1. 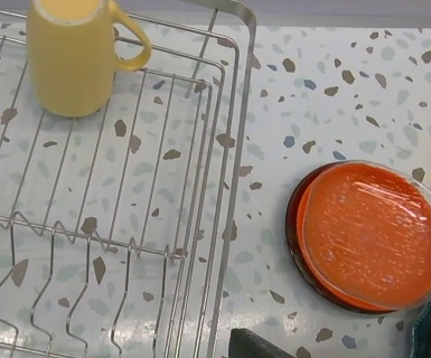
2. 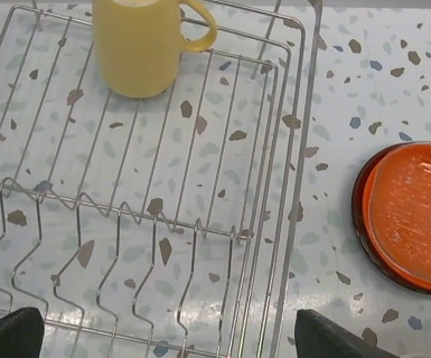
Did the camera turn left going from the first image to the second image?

Yes

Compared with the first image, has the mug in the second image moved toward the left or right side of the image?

Right

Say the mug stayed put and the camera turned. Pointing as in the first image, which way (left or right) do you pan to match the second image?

Left

